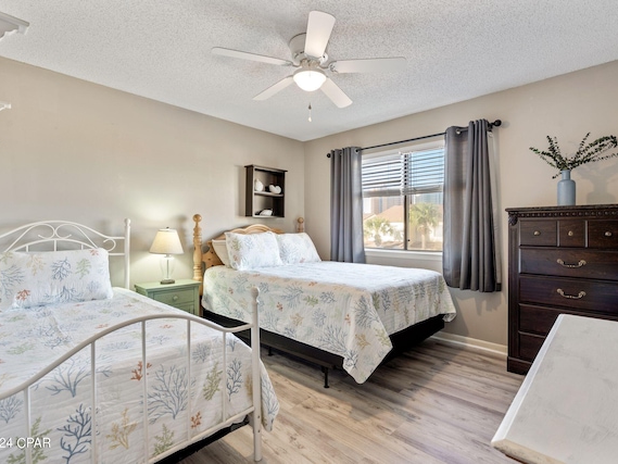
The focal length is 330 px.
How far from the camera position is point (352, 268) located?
3.44m

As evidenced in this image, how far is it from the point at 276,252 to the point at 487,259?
2160 millimetres

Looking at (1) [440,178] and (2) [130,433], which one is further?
(1) [440,178]

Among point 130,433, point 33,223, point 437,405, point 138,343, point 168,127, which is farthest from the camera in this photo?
point 168,127

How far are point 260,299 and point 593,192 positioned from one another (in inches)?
115

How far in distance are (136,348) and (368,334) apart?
1423 millimetres

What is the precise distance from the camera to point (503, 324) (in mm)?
3050

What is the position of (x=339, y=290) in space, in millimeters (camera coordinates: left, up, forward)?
(-232, -440, 2450)

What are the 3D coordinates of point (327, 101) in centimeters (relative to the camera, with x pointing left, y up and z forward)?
(-19, 133, 333)

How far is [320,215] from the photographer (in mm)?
4692

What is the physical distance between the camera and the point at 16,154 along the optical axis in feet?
8.74

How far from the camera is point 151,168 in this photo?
3.37 metres

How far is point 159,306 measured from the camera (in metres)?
2.24

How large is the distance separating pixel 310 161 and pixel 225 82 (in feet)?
6.91

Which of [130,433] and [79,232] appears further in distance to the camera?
[79,232]

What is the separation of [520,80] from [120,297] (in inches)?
150

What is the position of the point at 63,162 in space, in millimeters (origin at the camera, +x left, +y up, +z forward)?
(2086, 593, 2869)

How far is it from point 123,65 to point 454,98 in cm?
299

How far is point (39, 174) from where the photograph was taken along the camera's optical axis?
2.77 m

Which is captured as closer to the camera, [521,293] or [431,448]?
[431,448]

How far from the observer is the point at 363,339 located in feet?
7.38

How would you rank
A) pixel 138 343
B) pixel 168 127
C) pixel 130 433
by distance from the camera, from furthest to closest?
pixel 168 127
pixel 138 343
pixel 130 433

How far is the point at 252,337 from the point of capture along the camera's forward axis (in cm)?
165
